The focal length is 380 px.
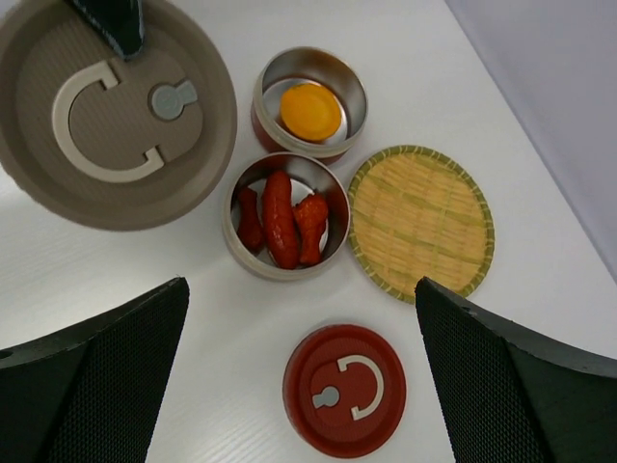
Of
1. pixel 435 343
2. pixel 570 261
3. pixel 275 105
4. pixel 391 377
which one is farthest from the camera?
pixel 570 261

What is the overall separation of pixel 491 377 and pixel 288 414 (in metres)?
0.274

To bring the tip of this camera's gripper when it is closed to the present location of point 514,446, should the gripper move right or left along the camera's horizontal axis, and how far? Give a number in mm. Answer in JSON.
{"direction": "right", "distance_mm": 48}

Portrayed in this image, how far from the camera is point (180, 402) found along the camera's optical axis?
1.039 feet

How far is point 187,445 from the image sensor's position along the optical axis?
31.1cm

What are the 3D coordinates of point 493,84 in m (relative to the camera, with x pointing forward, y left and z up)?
(0.510, -0.252, 0.205)

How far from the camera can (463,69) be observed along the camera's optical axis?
501 mm

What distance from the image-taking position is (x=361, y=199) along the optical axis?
0.392 m

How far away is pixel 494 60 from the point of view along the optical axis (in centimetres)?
51.3

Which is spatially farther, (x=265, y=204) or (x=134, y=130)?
(x=265, y=204)

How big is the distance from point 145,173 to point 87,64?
0.055 meters

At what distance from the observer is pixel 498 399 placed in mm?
87

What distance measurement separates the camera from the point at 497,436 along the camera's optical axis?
8.7 centimetres

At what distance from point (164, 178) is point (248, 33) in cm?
29.0

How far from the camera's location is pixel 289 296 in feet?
1.193

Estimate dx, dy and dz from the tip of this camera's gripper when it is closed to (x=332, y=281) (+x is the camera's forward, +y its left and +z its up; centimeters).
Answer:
(23.0, -2.7, -2.6)

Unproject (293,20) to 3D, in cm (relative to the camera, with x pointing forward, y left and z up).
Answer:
(44.4, 1.8, 25.3)

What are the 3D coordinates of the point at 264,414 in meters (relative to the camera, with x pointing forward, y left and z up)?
(0.332, 0.039, -0.159)

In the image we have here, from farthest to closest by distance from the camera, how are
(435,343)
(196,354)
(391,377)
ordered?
(391,377)
(196,354)
(435,343)

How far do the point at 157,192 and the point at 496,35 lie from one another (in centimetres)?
50.1

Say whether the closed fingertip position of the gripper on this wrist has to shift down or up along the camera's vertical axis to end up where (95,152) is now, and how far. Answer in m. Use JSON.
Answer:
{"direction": "up", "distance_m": 0.059}

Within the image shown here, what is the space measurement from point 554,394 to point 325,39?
46.5 cm

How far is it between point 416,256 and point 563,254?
0.712 ft

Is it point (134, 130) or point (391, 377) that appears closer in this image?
point (134, 130)

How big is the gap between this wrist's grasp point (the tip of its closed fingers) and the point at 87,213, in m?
0.115

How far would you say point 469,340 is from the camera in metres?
0.103

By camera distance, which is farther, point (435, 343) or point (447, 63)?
point (447, 63)
